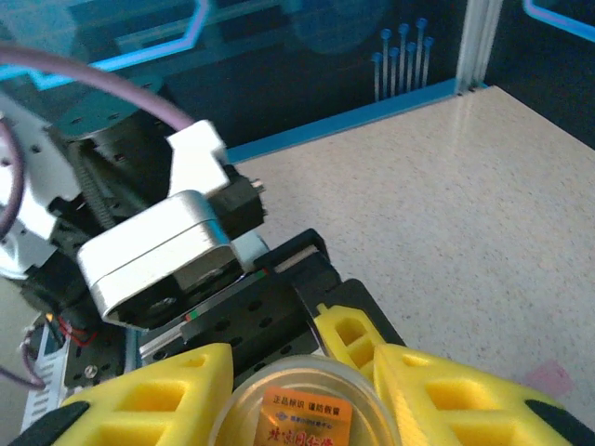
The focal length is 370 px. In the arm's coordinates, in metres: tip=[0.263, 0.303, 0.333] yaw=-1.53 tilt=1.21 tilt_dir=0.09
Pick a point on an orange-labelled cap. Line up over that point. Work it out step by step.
Orange-labelled cap: pixel (302, 409)
Where the gripper would land: below the picture
Offset right in the picture ≈ 0.001 m
Offset up in the picture ≈ -0.015 m, after correcting for the viewing angle (in raw pixels, the point is above the landing spot)
Picture right, in the arm's axes = (cos(yaw), sin(yaw)) = (cos(-1.53), sin(-1.53)) = (0.041, -0.999)
Picture up, in the arm's axes = (-sin(yaw), cos(yaw)) = (0.999, 0.041)
Move = offset right * picture right + offset up * picture up = 0.001 * (0.041, -0.999) + (-0.015) * (0.999, 0.041) = (-0.015, -0.002) m
New position = tip + move = (0.263, 0.303) + (-0.015, -0.002) = (0.248, 0.301) m
Distance to move = sqrt((-0.015)^2 + (-0.002)^2) = 0.015 m
Lined up already (within 0.02 m)? 0.015 < 0.02, so yes
